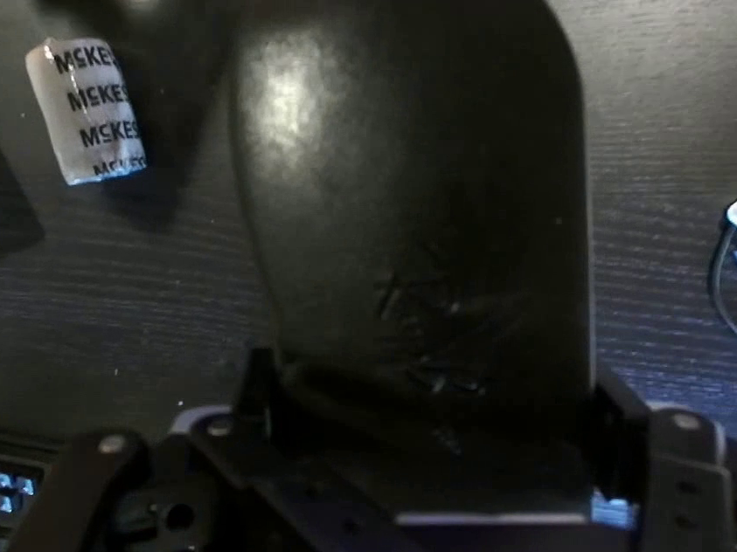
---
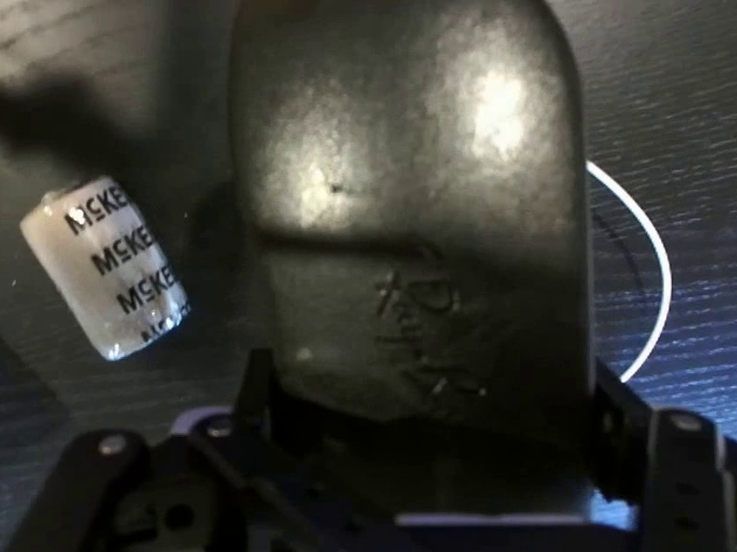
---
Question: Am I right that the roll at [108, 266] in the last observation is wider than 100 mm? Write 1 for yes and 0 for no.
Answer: 0

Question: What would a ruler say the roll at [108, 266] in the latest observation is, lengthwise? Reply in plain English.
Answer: That's around 79 mm.

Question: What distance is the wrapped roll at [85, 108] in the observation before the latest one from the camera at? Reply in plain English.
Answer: About 365 mm.

